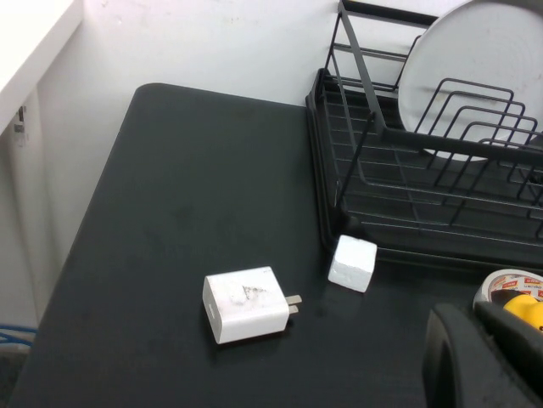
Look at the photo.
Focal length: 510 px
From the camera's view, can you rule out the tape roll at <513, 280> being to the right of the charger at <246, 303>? No
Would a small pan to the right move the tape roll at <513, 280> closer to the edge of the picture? No
